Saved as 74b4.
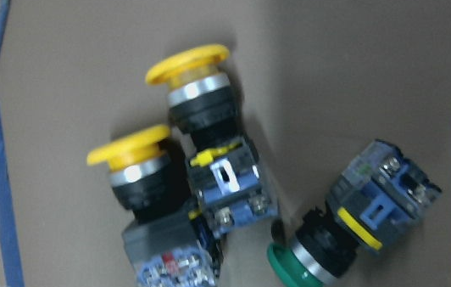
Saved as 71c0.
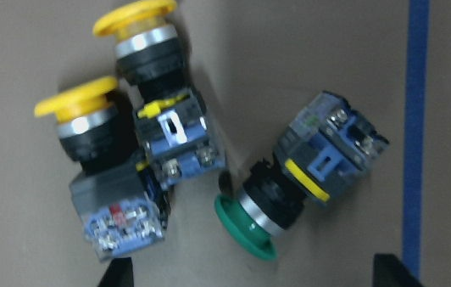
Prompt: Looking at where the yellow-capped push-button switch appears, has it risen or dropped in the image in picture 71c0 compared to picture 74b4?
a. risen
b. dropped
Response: a

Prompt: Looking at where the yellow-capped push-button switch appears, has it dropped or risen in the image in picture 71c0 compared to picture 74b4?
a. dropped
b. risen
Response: b

